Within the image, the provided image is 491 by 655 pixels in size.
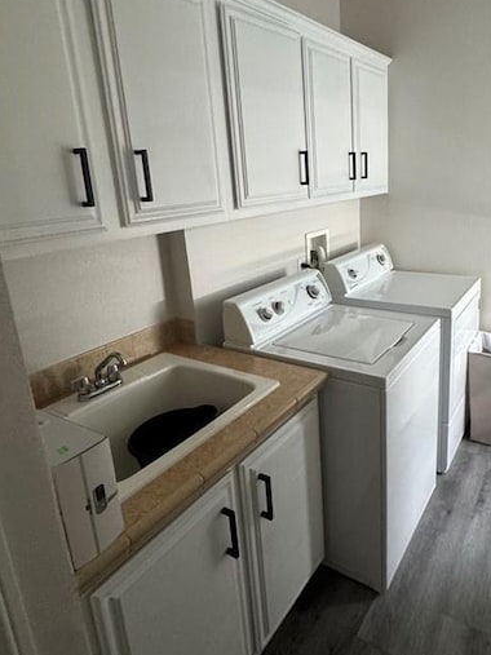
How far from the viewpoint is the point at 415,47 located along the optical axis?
2.27 meters

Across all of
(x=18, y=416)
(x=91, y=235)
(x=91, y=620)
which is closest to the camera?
(x=18, y=416)

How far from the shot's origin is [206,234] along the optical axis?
1.81 m

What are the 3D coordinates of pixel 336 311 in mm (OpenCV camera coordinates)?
(444, -83, 2131)

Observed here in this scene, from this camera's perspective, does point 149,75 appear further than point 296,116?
No

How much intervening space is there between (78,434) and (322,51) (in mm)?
1791

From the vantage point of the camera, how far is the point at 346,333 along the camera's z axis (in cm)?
185

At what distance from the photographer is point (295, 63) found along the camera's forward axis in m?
1.71

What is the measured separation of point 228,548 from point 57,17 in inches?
54.5

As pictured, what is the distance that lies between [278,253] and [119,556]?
150cm

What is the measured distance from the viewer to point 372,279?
2.50m

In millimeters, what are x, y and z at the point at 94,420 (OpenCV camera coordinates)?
(-450, 275, 1527)

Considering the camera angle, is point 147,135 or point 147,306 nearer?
point 147,135

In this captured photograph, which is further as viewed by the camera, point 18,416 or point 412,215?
point 412,215

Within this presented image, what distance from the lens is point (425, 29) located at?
2215 mm

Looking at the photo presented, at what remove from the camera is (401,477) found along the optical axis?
174 centimetres

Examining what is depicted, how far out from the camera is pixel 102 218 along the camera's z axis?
1.22 metres

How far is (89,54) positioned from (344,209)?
1791 millimetres

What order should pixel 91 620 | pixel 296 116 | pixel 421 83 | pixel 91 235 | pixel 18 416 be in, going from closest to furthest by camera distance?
pixel 18 416, pixel 91 620, pixel 91 235, pixel 296 116, pixel 421 83

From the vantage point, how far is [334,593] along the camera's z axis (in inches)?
71.6

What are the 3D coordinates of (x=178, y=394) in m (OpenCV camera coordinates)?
(-0.23, 0.23, 1.75)

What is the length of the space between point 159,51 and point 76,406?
1.07 metres

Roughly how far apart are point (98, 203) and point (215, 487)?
78cm
